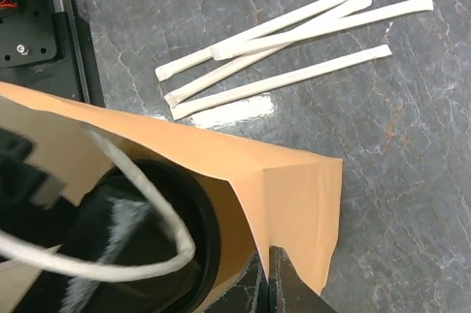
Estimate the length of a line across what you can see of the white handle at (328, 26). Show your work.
Physical size ≈ 24.0 cm
Opposite edges: (211, 53), (432, 3)
Size in pixels = √((432 − 211)² + (53 − 3)²) = 227 px
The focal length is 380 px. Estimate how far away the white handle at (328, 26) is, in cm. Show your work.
Distance = focal length × physical size ÷ size in pixels = 380 × 24.0 ÷ 227 = 40.2 cm
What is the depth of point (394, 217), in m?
0.408
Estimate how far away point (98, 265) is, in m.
0.106
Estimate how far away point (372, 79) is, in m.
0.404
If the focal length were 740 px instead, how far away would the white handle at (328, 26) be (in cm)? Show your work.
Distance = focal length × physical size ÷ size in pixels = 740 × 24.0 ÷ 227 = 78.2 cm
